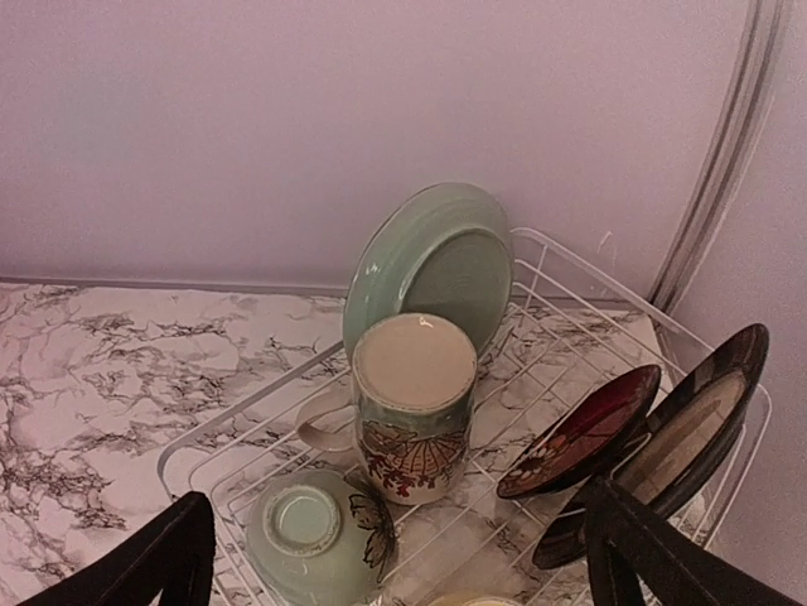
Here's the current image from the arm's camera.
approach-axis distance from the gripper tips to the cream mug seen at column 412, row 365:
148 millimeters
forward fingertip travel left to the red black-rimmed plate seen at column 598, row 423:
151 millimeters
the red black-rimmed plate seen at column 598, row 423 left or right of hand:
right
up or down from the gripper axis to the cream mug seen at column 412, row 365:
down
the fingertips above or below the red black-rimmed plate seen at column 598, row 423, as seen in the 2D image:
below
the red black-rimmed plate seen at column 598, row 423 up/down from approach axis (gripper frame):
114 millimeters down
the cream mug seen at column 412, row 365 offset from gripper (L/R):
11 millimeters right
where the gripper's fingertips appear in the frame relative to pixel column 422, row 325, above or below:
below
